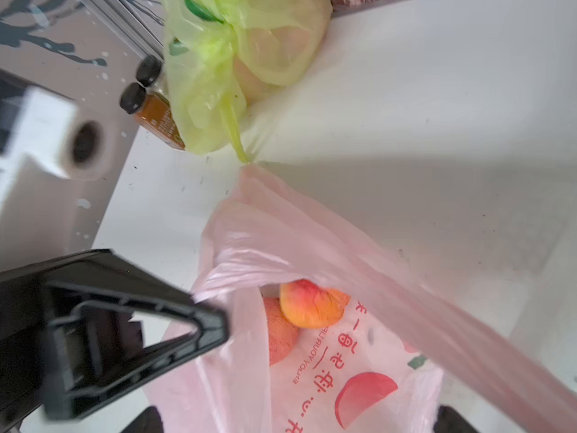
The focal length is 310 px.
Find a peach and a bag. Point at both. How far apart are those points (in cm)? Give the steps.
Peach: at (314, 306), depth ≈ 27.9 cm
Bag: at (245, 29), depth ≈ 29.3 cm
Difference across the image ≈ 25.5 cm
Depth difference = 29.3 - 27.9 = 1.4 cm
Straight-line distance = √(difference across the image² + depth difference²) = √(25.5² + 1.4²) = 25.5 cm
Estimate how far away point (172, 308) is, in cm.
14.5
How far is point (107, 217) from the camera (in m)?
0.580
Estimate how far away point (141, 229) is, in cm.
52.1
